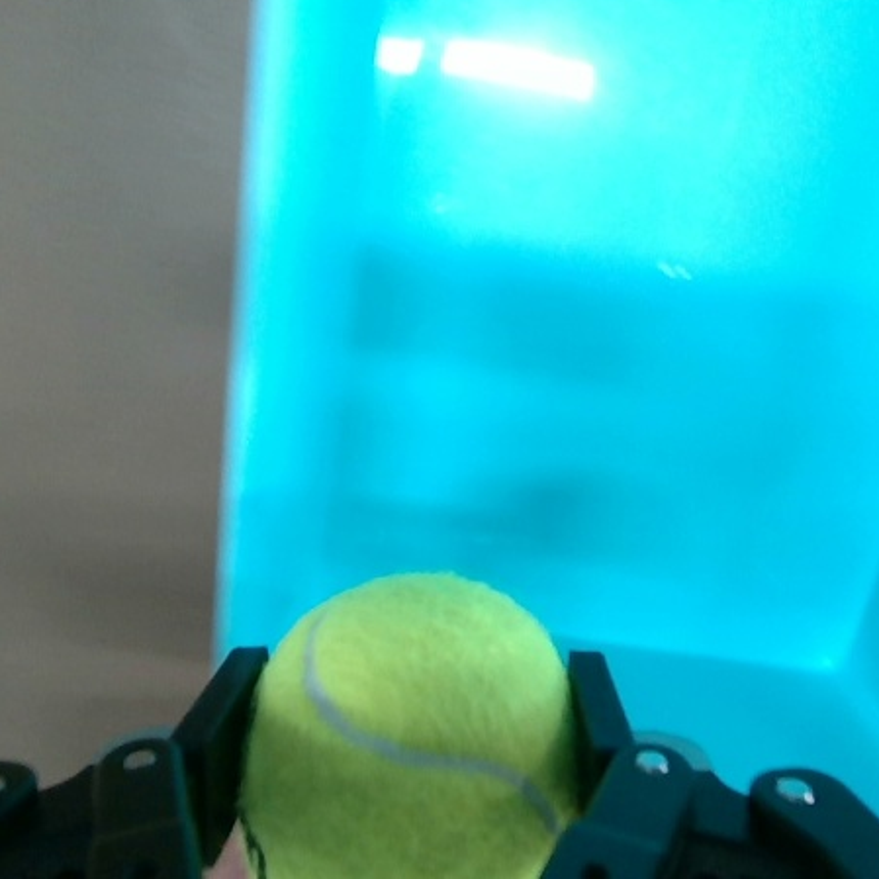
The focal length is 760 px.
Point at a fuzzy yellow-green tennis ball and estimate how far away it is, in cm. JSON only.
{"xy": [410, 756], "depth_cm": 11.6}
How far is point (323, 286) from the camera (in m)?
0.239
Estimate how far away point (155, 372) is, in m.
0.273
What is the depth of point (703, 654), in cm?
31.2
